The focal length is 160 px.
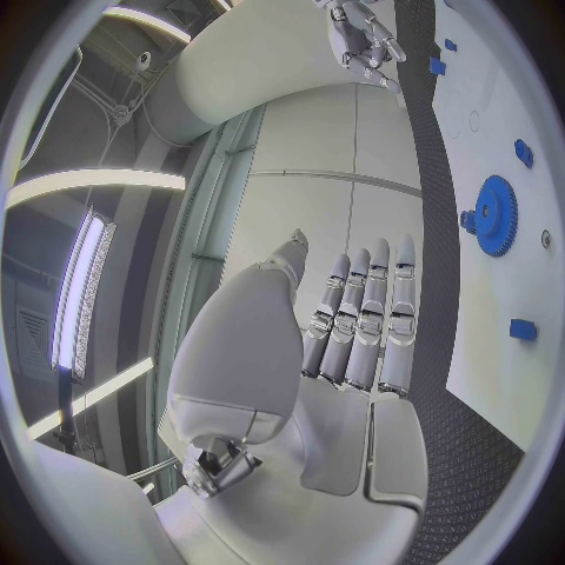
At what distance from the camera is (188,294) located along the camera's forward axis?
1579mm

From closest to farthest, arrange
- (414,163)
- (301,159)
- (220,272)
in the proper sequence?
(414,163), (301,159), (220,272)

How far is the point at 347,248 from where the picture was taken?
0.899m

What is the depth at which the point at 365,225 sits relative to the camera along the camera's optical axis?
87.8 centimetres

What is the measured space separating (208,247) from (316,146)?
1.338 metres

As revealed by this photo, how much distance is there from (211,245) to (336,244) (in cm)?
132.0

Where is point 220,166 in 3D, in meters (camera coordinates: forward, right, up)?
(1.748, -0.816, 1.193)

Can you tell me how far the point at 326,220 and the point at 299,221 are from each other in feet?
0.630

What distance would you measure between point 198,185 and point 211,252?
2.196ft

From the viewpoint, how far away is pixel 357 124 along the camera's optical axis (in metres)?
0.985

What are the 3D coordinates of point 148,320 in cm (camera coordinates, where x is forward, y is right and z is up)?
(129.1, -140.4, -30.7)

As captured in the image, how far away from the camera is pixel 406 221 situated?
784 millimetres

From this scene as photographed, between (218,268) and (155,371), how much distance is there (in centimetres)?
115.7

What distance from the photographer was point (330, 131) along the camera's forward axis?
3.524 ft

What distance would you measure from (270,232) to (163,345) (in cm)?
142.0

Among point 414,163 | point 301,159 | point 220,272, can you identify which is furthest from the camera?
point 220,272

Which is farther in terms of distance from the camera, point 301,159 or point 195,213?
point 195,213

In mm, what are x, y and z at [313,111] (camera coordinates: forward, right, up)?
(1182, 273, 1312)

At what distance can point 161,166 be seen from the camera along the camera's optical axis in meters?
1.450

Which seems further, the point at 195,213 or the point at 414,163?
the point at 195,213

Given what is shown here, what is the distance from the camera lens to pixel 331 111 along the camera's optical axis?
1.100m

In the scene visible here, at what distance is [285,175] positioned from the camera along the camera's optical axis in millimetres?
1204

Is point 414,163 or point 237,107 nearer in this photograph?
point 414,163
